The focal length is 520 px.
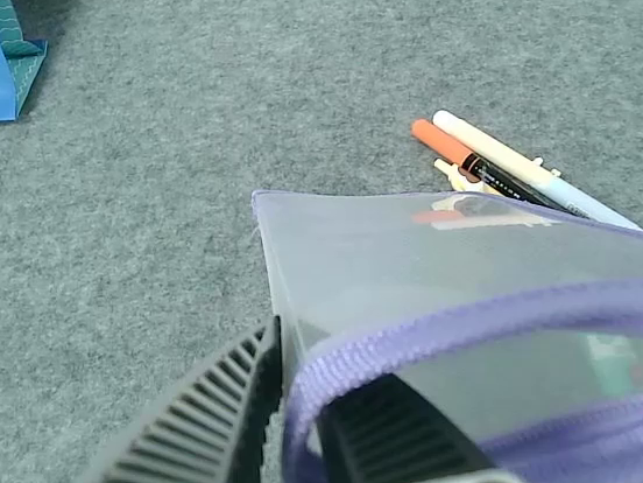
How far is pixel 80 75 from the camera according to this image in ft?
1.273

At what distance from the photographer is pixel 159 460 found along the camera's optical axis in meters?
0.083

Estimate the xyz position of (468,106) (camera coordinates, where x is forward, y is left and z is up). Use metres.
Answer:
(0.327, -0.091, 0.083)

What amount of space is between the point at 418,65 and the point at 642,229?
0.167 metres

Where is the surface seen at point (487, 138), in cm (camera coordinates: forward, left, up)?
(30.2, -9.5, 5.9)

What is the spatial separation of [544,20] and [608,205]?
0.474 ft

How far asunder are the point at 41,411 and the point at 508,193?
273 millimetres

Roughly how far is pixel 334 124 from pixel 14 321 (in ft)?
0.726

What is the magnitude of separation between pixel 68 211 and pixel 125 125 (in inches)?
2.78

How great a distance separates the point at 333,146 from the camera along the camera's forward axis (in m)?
0.327

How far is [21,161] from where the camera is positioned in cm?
35.7

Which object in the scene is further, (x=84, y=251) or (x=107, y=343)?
(x=84, y=251)

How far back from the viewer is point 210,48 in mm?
382

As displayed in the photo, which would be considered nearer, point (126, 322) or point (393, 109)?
point (126, 322)

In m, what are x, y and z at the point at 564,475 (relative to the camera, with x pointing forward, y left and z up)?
(0.128, -0.059, -0.057)

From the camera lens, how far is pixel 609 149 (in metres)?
0.299

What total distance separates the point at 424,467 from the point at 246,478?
30 millimetres

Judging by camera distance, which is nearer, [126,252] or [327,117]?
[126,252]

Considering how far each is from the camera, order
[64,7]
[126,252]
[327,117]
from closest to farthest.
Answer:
[126,252], [327,117], [64,7]

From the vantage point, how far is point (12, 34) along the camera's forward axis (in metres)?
0.360

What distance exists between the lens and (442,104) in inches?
13.02

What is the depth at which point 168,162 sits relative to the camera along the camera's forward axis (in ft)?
1.112

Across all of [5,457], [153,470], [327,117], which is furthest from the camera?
[327,117]
